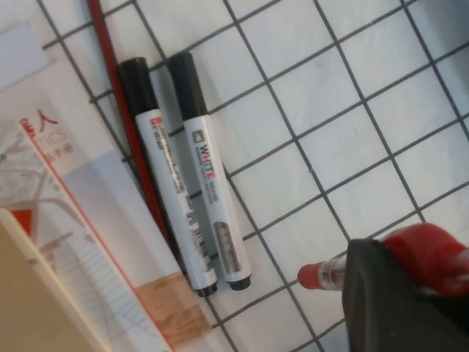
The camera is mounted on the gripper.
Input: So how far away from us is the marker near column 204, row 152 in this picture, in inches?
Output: 10
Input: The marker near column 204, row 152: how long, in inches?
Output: 6
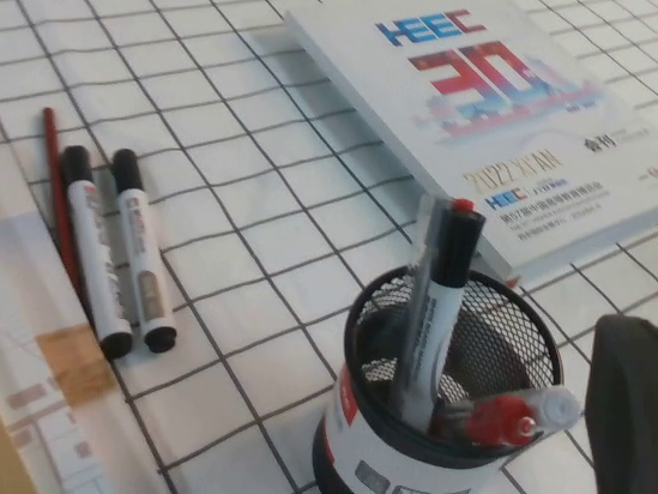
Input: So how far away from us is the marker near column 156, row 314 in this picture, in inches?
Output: 14
